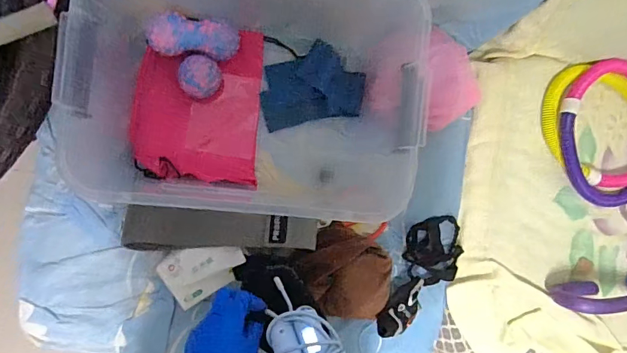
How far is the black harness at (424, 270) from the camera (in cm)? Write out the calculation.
Edges: (443, 215), (400, 334)
Actual size ≈ 24.6 cm
Size in the image = √((443 − 400)² + (334 − 215)²) = 127 px
Focal length ≈ 420 px
Distance = focal length × actual size / size in the image = 420 × 24.6 / 127 = 81.4 cm
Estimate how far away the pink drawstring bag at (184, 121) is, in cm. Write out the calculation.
Edges: (243, 30), (243, 184)
Actual size ≈ 26.7 cm
Size in the image = 184 − 30 = 154 px
Distance = focal length × actual size / size in the image = 420 × 26.7 / 154 = 72.8 cm
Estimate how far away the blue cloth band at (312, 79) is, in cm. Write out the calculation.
Edges: (260, 93), (364, 93)
Actual size ≈ 19.2 cm
Size in the image = 364 − 260 = 104 px
Distance = focal length × actual size / size in the image = 420 × 19.2 / 104 = 77.5 cm
